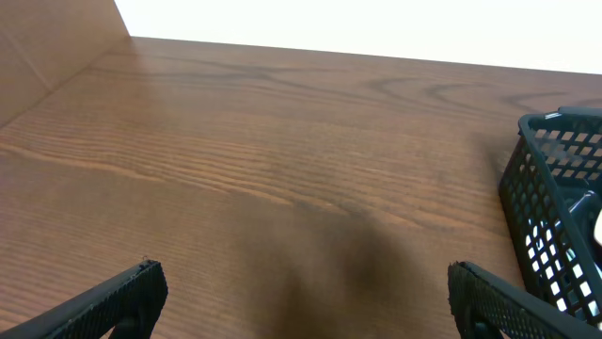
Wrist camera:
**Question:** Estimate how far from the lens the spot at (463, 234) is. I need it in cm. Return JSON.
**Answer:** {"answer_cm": 30.2}

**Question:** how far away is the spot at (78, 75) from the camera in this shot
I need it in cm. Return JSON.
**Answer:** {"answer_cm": 53.2}

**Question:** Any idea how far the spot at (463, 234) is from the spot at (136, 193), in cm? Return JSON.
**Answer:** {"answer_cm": 35.4}

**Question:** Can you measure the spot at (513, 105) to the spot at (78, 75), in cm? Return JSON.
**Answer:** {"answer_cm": 70.9}

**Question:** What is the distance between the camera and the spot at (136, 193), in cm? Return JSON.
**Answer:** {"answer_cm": 34.8}

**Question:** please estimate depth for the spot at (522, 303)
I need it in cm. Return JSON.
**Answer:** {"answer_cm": 6.6}

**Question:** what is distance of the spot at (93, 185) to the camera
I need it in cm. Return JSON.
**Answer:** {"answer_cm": 35.8}

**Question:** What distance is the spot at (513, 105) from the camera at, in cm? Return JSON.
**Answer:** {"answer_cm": 43.7}

